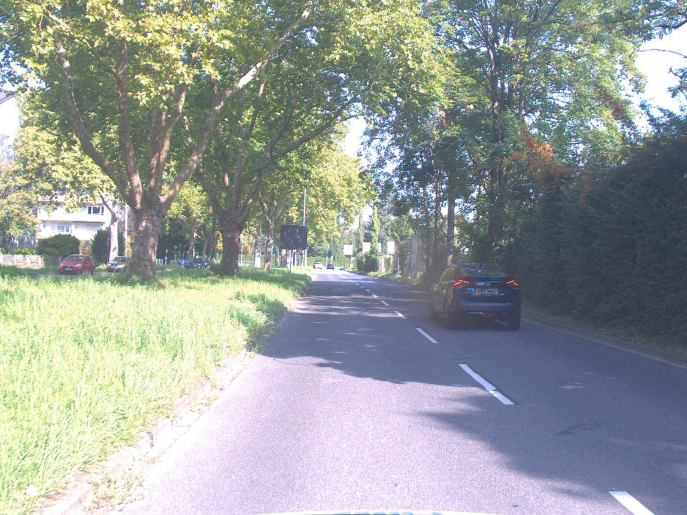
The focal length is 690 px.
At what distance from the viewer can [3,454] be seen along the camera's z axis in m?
4.16

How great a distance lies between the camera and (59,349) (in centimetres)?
704

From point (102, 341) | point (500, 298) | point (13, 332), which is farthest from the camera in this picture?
point (500, 298)

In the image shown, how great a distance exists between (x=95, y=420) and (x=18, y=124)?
62744 mm

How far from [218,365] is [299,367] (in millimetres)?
1460

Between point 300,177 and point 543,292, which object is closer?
point 543,292

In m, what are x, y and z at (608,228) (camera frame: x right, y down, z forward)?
(5.54, -0.58, 14.42)

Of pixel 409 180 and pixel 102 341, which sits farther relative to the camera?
pixel 409 180

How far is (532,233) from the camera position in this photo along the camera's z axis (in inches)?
862

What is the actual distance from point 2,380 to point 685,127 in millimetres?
11077

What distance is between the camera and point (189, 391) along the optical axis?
24.8 feet

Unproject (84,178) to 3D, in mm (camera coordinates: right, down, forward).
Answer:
(-21808, -6340, 58545)

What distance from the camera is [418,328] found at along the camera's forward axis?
54.5 ft

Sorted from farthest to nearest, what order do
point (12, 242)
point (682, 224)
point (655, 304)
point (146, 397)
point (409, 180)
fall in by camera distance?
point (12, 242) > point (409, 180) > point (655, 304) > point (682, 224) > point (146, 397)

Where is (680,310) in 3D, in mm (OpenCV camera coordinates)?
(6117, 909, 12525)

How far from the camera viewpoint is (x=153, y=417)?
20.5ft

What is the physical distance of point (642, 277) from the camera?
544 inches

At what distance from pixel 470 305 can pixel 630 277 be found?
343cm

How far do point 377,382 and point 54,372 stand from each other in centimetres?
433

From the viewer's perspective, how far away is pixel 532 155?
2173cm

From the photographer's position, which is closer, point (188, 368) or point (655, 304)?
point (188, 368)

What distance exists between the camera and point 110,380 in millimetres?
6495

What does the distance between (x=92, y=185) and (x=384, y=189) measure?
26.9 meters
